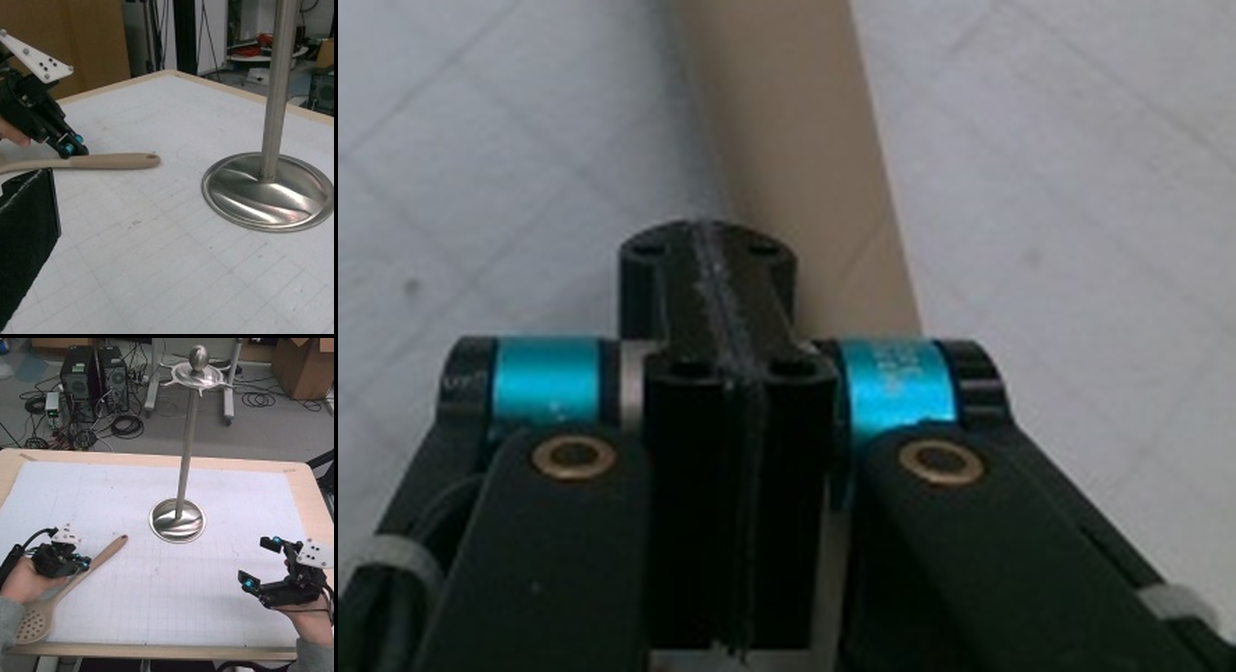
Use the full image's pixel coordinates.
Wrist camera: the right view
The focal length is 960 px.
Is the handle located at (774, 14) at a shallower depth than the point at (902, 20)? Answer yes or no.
yes

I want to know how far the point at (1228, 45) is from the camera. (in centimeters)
Depth: 14.0cm.

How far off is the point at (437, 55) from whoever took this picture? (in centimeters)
About 11.7cm.

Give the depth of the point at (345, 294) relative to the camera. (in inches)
Roughly 4.2in.

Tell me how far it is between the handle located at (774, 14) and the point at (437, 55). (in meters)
Looks like 0.049m.

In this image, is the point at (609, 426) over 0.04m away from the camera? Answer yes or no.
yes

